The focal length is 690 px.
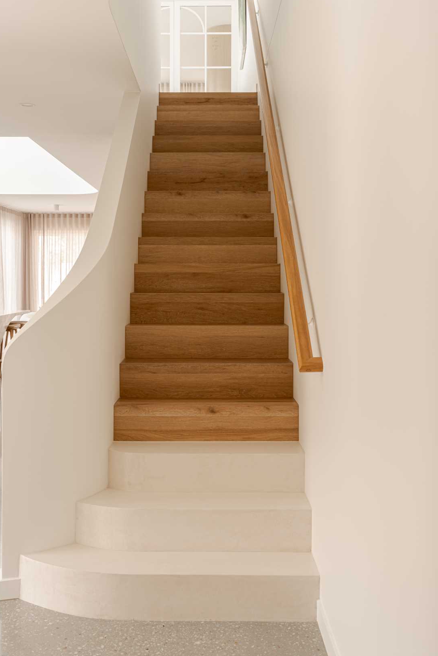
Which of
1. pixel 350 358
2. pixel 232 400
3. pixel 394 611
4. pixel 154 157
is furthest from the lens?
pixel 154 157

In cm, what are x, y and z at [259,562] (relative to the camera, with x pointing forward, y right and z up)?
(283, 16, -92)

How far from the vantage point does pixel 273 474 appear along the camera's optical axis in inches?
125

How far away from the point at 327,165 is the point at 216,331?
1679 millimetres

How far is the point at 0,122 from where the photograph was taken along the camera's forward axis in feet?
17.2

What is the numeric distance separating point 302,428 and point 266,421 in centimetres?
19

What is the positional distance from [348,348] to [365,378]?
9.1 inches

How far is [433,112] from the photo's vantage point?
4.22 feet

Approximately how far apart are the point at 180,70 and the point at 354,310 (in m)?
6.50

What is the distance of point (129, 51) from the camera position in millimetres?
3870

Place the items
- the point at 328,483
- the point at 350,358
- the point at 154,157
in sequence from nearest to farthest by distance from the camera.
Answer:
the point at 350,358 < the point at 328,483 < the point at 154,157

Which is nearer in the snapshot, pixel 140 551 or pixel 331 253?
pixel 331 253

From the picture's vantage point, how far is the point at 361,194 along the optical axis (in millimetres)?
1878

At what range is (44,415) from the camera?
2926 mm

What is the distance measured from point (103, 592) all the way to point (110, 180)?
215cm

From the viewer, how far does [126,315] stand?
4.10m

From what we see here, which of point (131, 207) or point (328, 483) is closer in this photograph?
point (328, 483)

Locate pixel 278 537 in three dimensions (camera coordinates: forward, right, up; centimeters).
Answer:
(295, 24, -86)

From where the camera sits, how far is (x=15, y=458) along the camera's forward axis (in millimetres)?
2874

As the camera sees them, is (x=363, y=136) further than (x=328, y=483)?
No

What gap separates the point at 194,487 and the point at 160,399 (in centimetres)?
67

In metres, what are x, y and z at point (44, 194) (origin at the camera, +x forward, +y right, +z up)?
(10.10, -2.61, 1.99)

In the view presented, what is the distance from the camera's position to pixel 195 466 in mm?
3181
